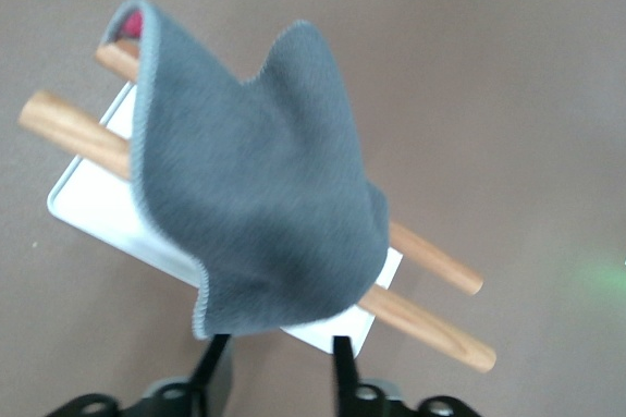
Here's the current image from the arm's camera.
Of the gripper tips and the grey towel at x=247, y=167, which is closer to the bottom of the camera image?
The gripper tips
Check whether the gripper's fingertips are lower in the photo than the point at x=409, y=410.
No
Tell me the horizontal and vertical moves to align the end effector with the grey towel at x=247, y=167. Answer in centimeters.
Left by 0.9 cm and up by 7.5 cm
